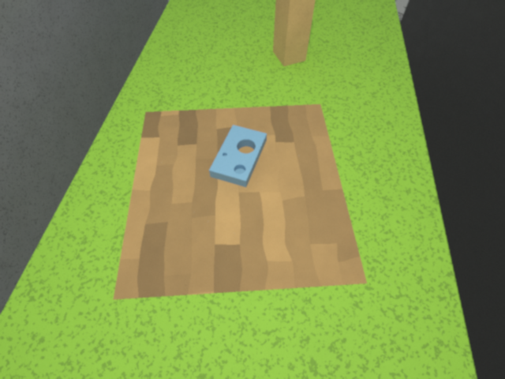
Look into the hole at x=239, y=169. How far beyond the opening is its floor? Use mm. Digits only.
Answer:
10
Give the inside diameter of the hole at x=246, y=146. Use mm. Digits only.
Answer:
28
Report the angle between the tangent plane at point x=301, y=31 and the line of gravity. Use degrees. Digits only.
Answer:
0
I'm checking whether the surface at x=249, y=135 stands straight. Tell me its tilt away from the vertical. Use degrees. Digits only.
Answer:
89
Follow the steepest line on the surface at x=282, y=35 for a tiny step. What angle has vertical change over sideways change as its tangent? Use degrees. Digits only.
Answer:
90
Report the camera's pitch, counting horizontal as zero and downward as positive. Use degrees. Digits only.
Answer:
57
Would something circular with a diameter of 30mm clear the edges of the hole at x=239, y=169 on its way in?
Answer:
No.
